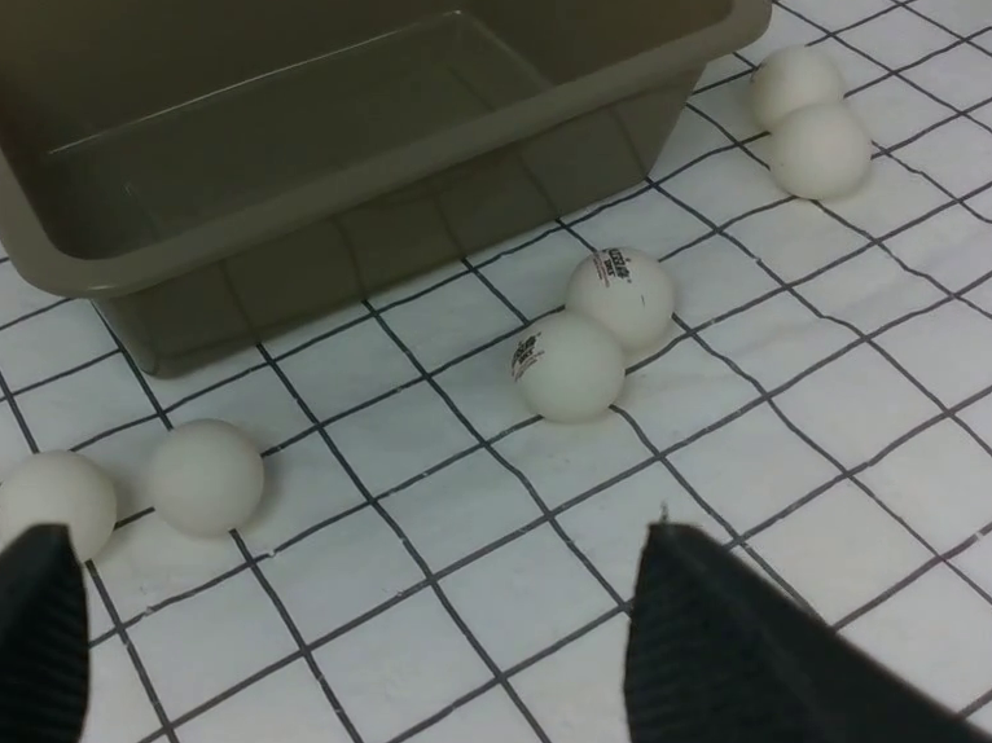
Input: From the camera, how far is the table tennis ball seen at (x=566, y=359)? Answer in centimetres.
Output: 40.6 centimetres
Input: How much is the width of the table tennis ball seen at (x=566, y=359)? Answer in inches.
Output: 1.5 inches
